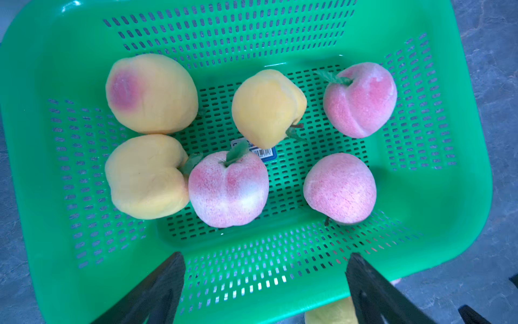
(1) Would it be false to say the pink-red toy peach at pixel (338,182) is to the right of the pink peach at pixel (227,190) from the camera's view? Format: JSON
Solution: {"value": "no"}
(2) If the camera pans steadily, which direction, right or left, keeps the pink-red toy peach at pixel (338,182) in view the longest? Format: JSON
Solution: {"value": "right"}
